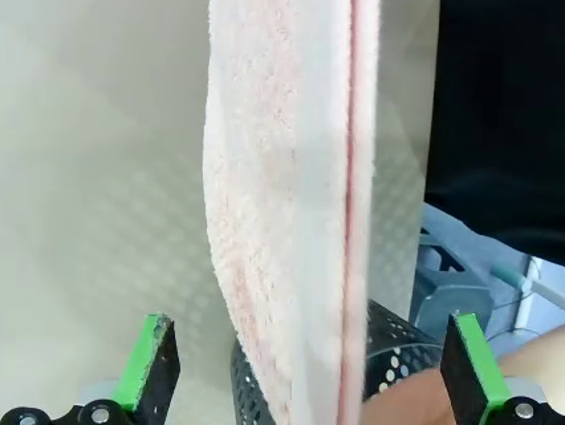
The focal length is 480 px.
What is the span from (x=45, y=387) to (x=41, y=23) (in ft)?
1.345

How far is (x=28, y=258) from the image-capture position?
0.462 metres

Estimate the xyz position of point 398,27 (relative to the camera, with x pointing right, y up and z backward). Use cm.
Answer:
(13.1, 20.9, -50.5)

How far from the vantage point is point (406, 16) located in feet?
1.653

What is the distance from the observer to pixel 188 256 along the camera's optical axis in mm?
511

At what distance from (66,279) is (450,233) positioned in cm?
151.5

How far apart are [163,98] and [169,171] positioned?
0.074 m

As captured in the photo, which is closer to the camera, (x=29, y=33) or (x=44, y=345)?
(x=29, y=33)

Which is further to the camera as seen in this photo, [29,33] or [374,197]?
[374,197]

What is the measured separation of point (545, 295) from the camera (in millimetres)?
1894

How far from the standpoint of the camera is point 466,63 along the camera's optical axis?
51.1cm

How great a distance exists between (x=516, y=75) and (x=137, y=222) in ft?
1.381

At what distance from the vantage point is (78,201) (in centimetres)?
46.2

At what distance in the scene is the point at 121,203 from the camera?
1.560ft

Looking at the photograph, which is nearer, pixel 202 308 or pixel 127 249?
pixel 127 249

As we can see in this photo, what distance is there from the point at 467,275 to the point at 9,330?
3.935 ft

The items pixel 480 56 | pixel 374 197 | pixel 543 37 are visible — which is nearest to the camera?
pixel 543 37

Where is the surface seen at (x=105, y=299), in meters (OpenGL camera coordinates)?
(-0.194, -0.096, -0.497)

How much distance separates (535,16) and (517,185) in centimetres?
17.7

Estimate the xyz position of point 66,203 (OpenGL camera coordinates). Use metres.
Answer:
(-0.221, 0.008, -0.459)

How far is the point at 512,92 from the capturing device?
0.446m

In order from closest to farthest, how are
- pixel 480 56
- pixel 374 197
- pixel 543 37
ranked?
pixel 543 37 → pixel 480 56 → pixel 374 197

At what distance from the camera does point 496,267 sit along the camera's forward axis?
6.004ft
